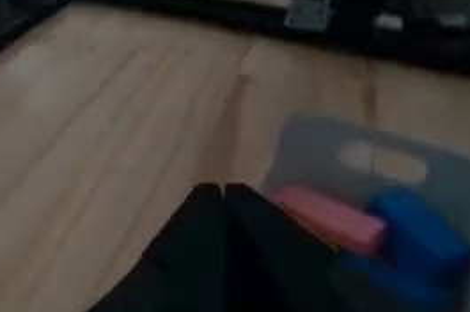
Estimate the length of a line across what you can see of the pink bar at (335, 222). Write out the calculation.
True size ~ 7.3 cm
Endpoints: (270, 195), (380, 241)
Size in the image = sqrt((380 - 270)**2 + (241 - 195)**2) = 119 px
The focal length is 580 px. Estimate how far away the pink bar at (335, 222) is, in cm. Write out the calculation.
Distance from the camera = focal length * true size / size in the image = 580 * 7.3 / 119 = 35.6 cm
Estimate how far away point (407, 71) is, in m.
0.679
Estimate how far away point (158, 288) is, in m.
0.066
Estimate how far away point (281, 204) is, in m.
0.383
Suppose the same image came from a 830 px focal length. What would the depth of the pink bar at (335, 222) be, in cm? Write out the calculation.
Distance from the camera = focal length * true size / size in the image = 830 * 7.3 / 119 = 50.9 cm
